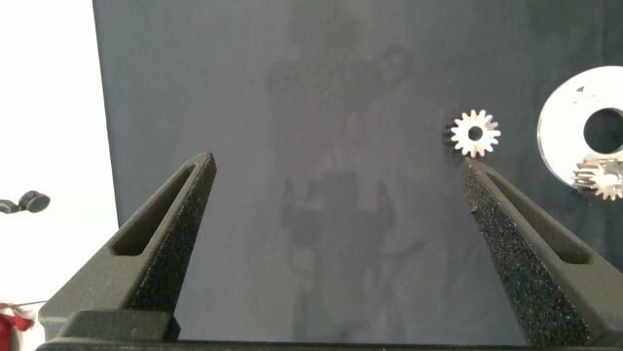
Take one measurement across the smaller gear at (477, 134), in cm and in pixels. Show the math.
Actual span: about 4.8 cm
Edge pixels: (452, 134), (499, 134)
Apparent span = 499 - 452 = 47 px
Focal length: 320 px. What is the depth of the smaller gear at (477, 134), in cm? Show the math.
Depth = focal length * actual span / apparent span = 320 * 4.8 / 47 = 32.7 cm
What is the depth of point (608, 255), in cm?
35.8
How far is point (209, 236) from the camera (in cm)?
39.6
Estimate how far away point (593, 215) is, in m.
0.357
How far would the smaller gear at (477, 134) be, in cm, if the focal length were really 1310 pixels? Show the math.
Depth = focal length * actual span / apparent span = 1310 * 4.8 / 47 = 133.8 cm
